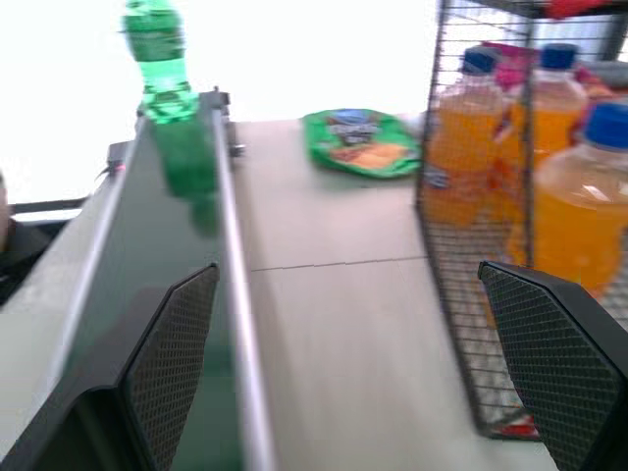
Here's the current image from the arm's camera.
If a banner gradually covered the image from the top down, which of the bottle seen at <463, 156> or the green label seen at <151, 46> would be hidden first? the green label
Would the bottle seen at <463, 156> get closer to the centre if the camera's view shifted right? yes
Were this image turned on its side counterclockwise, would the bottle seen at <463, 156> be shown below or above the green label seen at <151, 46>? above
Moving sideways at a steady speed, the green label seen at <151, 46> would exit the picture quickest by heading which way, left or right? left
